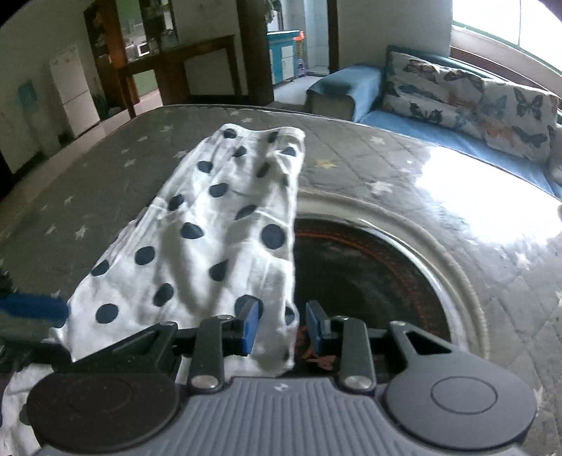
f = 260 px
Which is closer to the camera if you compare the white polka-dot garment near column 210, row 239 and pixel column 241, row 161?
white polka-dot garment near column 210, row 239
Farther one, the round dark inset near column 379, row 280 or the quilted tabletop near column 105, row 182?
quilted tabletop
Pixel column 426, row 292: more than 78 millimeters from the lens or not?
Yes
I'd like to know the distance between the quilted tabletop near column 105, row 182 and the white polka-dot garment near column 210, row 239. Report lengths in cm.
25.5
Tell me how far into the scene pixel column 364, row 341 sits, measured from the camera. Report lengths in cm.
7.7
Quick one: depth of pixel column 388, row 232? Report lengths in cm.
22.9
